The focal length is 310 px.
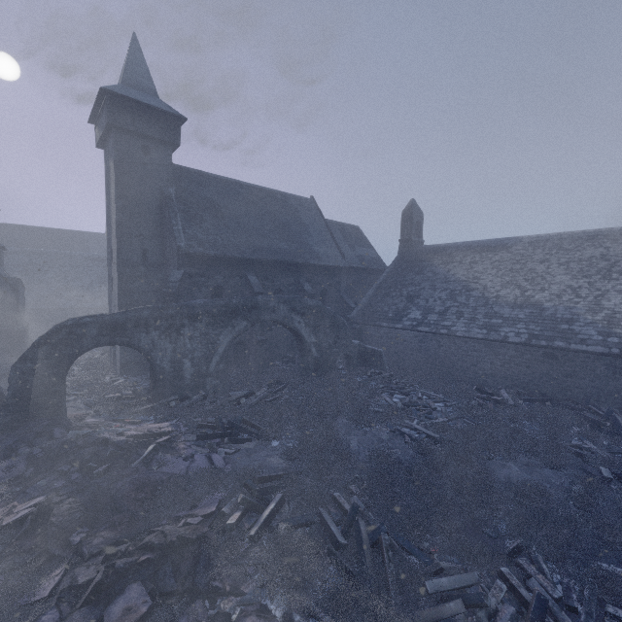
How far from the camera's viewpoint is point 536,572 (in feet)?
18.2

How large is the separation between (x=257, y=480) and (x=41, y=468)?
5.90 metres

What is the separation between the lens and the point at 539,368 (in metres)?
15.1

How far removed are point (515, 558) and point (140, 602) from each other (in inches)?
263

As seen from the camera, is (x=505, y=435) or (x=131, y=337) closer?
(x=505, y=435)

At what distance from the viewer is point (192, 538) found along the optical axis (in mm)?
5832

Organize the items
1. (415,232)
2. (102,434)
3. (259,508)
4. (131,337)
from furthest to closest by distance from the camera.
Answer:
(415,232), (131,337), (102,434), (259,508)

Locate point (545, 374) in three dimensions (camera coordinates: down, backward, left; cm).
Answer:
(305, -1489, -1124)

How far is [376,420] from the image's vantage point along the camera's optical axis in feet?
40.8

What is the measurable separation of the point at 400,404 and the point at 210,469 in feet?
28.7

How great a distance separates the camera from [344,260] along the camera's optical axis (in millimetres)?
25547

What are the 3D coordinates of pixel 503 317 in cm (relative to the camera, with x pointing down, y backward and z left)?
(35, -1705, -1057)

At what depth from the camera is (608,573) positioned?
566 centimetres

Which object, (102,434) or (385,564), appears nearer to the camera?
(385,564)

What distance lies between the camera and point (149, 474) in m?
8.02

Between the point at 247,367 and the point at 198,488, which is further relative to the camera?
the point at 247,367

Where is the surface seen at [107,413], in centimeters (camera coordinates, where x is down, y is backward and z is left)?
(399, -1212, 793)

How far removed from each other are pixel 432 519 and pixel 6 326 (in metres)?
25.8

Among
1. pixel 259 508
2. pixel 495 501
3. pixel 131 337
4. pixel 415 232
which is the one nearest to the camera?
pixel 259 508

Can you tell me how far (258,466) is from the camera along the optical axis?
27.9 feet

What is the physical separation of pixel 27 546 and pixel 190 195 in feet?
59.9

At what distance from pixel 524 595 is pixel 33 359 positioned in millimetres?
14452

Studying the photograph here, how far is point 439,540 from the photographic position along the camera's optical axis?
20.4ft
